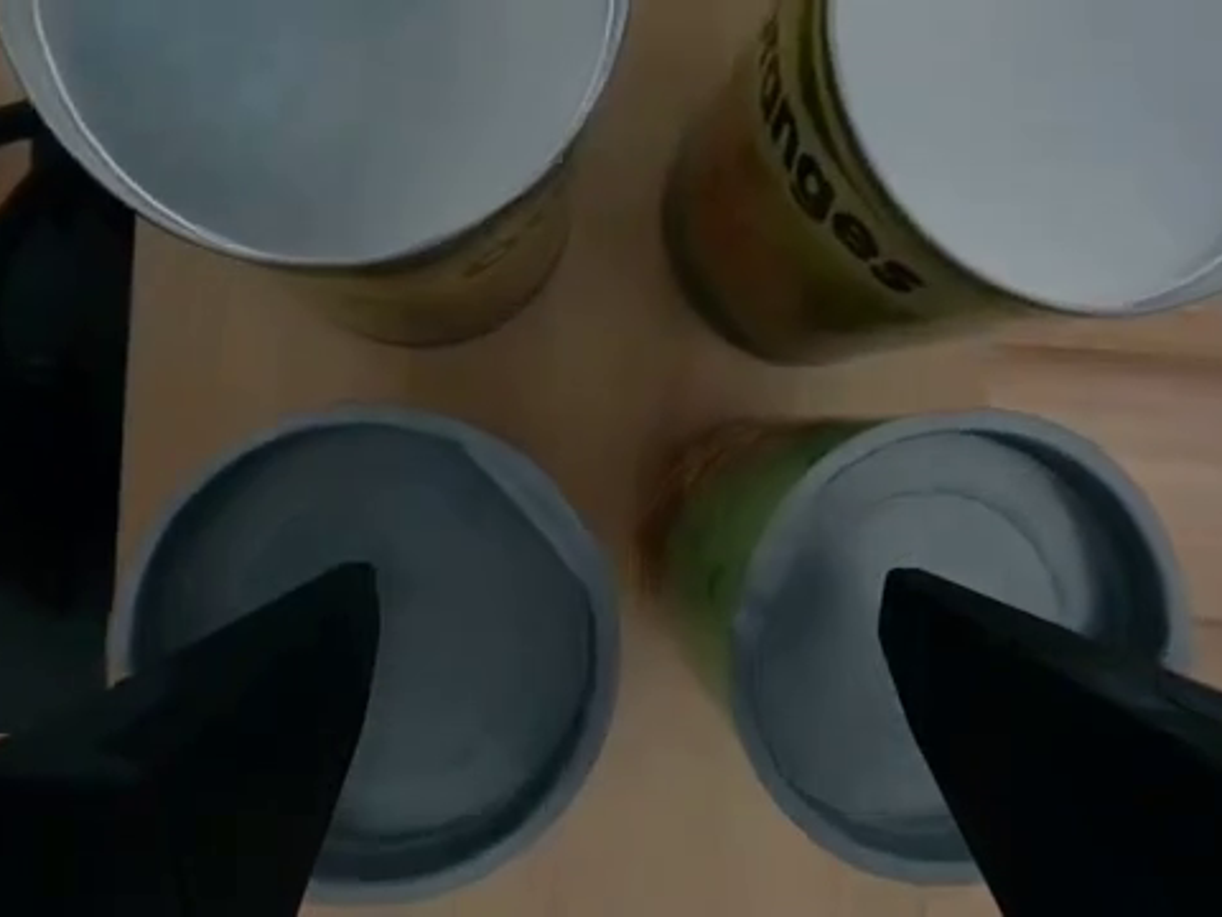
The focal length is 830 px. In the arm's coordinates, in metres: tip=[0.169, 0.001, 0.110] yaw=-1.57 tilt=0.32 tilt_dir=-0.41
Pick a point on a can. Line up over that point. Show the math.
Can: pixel (808, 505)
Where the gripper would land: (566, 528)
Error right in the picture ≈ 0.021 m
Error up in the picture ≈ 0.014 m
Picture right, in the arm's axes = (cos(yaw), sin(yaw)) = (cos(-1.57), sin(-1.57)) = (0.001, -1.000)
Picture up, in the arm's axes = (-sin(yaw), cos(yaw)) = (1.000, 0.001)
Move = error right × picture right + error up × picture up = 0.021 × (0.001, -1.000) + 0.014 × (1.000, 0.001) = (0.014, -0.021) m
Target = tip + move = (0.169, 0.001) + (0.014, -0.021) = (0.183, -0.020) m
Length of the move = √(0.014² + (-0.021)²) = 0.025 m
Lined up before moving (within 0.02 m)? 0.025 ≥ 0.02, so no
